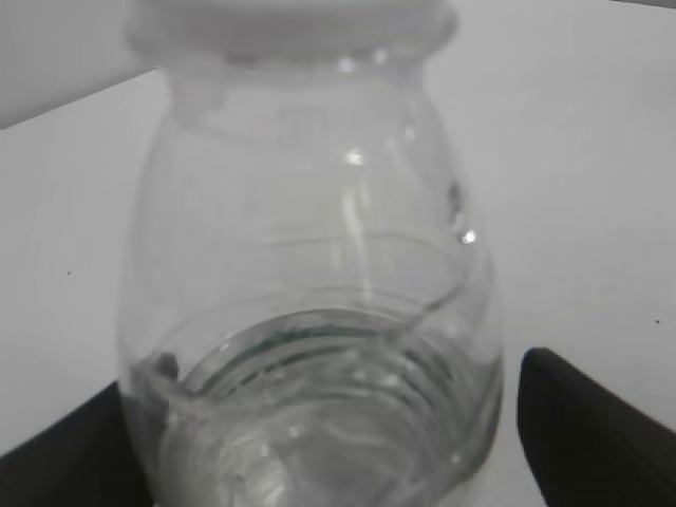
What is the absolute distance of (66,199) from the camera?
0.298m

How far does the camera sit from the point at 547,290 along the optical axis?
0.754ft

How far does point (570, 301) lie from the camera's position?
0.736 feet

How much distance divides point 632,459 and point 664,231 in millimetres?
221

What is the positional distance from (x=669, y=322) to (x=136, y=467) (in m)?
0.209

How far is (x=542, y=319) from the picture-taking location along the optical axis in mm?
217

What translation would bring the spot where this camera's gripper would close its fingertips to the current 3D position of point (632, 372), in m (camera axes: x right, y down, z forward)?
(0.107, 0.015, 0.076)

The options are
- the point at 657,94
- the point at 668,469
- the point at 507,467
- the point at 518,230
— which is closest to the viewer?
the point at 668,469

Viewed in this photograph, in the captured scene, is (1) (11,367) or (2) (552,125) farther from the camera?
(2) (552,125)

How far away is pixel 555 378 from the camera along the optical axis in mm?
100

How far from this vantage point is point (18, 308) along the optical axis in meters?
0.229

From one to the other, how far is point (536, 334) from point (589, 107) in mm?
222

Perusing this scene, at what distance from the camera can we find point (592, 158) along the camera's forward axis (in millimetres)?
313

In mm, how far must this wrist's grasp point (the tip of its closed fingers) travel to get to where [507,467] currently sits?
80

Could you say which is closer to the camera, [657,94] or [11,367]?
[11,367]

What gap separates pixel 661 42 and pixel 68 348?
509 mm

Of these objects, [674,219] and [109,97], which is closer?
[674,219]

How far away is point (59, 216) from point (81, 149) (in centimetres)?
7.5

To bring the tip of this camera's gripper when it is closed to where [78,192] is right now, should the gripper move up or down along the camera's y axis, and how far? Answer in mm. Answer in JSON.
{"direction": "up", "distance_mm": 61}

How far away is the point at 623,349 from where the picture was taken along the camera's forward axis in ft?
0.671

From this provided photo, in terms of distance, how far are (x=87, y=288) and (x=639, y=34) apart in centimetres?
49.7

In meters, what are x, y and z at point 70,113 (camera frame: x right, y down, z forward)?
(-0.196, -0.090, 0.383)

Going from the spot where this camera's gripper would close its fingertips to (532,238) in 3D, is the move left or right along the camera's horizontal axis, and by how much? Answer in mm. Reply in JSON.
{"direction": "right", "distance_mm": 94}

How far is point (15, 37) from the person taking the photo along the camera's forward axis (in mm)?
379

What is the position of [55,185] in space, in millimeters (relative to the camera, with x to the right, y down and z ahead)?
(-167, -30, 310)

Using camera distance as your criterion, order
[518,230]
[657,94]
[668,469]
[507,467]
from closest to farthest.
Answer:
1. [668,469]
2. [507,467]
3. [518,230]
4. [657,94]

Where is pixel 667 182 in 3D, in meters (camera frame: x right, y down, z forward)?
(0.183, -0.030, 0.292)
